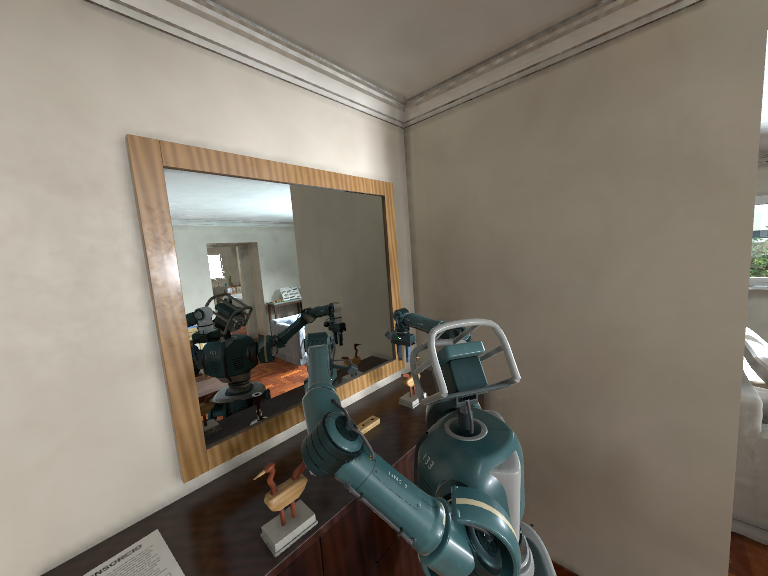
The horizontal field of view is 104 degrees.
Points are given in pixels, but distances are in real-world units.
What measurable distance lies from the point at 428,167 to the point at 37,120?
4.871 feet

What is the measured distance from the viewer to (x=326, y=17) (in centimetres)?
102.9

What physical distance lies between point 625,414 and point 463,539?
3.713 ft

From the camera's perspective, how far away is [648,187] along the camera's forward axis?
1088mm

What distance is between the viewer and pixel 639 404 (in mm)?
1190

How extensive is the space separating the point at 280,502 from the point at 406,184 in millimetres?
1617

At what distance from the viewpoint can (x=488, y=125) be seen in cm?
143.8

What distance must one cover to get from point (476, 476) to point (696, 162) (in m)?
1.239

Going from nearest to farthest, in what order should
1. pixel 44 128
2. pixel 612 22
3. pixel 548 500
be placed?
1. pixel 44 128
2. pixel 612 22
3. pixel 548 500

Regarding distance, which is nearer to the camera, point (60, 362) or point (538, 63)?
point (60, 362)

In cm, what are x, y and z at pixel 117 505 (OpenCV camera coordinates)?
(-77.4, 63.1, 86.7)

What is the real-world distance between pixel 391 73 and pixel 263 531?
178.2 cm

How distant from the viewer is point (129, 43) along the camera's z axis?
859 mm

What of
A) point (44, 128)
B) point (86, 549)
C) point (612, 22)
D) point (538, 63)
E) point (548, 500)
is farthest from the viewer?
point (548, 500)

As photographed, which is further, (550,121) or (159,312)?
(550,121)

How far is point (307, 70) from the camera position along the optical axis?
48.84 inches

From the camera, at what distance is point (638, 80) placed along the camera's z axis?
1.068 metres

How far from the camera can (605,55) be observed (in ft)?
3.670

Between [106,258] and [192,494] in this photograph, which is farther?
[192,494]

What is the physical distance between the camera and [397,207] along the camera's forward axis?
174.8 cm

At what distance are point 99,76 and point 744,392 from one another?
3.024 meters

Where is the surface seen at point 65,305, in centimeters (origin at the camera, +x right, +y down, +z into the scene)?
(-83.2, 4.6, 78.1)

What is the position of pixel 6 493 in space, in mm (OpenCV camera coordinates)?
(-907, 494, 718)
